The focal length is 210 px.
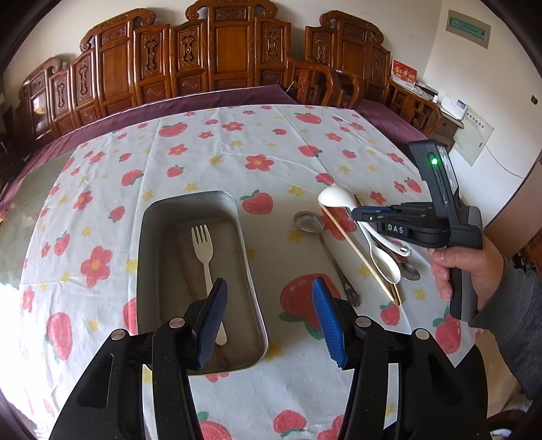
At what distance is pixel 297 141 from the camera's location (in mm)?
451

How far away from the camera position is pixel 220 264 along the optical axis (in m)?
0.259

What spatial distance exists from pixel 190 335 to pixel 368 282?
25.4cm

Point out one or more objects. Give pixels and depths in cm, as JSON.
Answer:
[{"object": "metal tray", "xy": [149, 237], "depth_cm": 23.4}, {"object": "purple cloth", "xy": [210, 98], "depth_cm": 86.5}, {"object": "white plastic fork", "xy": [203, 247], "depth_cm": 26.4}]

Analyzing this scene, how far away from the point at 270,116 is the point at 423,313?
581 millimetres

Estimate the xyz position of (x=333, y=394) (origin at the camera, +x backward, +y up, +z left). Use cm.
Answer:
(-17.3, -18.6, -7.1)

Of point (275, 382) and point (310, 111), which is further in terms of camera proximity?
point (310, 111)

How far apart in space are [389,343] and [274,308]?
0.584ft

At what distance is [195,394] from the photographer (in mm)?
162

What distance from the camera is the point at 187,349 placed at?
66 mm

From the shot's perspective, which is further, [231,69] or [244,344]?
[231,69]

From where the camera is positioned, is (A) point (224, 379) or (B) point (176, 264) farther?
(B) point (176, 264)

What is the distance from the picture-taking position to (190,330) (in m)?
0.076

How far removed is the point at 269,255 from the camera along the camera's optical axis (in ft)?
0.899

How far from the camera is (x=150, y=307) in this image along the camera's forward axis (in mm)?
190

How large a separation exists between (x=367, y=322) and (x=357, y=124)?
0.674m

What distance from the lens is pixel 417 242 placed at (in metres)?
0.169

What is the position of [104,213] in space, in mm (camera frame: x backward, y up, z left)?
(-287, 31, 300)
